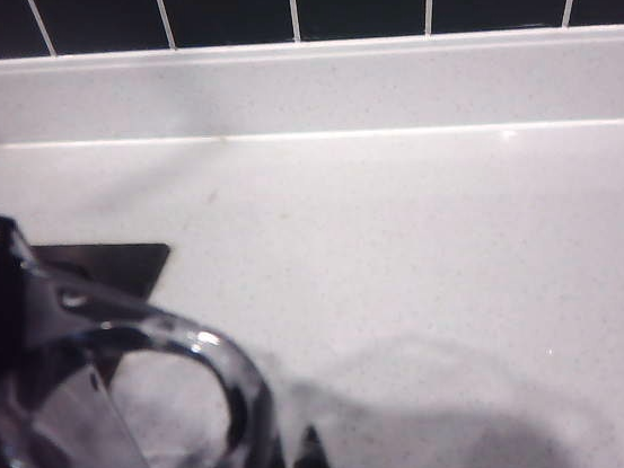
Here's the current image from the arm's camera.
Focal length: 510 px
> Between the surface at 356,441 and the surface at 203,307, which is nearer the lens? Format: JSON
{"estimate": "surface at 356,441"}
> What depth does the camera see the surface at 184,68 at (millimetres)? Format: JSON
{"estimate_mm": 316}
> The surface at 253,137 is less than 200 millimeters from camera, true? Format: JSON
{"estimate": false}
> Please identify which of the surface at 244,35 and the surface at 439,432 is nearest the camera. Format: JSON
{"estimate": "surface at 439,432"}
